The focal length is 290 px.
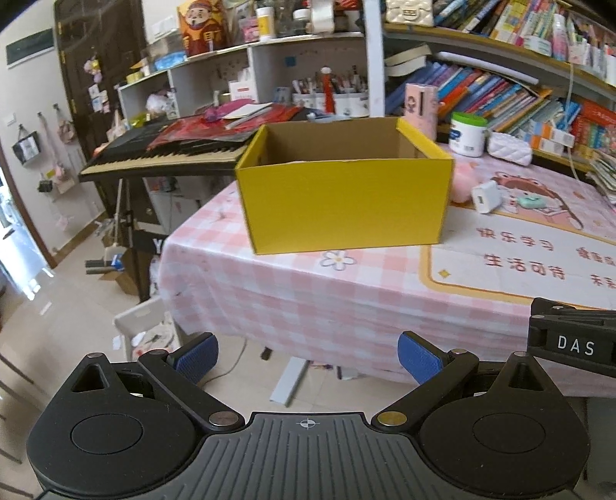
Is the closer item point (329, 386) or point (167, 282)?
point (167, 282)

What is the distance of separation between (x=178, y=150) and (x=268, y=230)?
0.591 m

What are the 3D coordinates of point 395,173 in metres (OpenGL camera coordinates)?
(0.090, 0.096, -0.281)

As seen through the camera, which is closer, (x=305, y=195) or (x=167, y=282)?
(x=305, y=195)

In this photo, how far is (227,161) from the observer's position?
0.620 m

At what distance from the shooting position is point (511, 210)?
15.84 inches

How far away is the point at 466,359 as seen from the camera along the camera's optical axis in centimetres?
8.6

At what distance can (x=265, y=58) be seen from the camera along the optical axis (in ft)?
2.635

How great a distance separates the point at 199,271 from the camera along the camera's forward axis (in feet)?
1.351

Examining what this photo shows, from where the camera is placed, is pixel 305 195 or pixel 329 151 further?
pixel 329 151

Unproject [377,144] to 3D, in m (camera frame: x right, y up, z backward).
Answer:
(0.116, 0.208, -0.456)

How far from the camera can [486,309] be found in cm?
26.2

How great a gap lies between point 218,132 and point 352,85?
0.495 meters

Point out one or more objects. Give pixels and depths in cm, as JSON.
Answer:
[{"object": "keyboard", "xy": [161, 154], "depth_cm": 74.5}, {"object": "yellow cardboard box", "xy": [343, 199], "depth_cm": 30.3}]

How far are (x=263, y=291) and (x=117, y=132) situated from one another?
5.764 ft

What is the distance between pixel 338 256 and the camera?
13.46 inches

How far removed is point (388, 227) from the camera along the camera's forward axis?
12.90 inches

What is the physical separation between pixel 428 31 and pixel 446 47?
0.120 meters
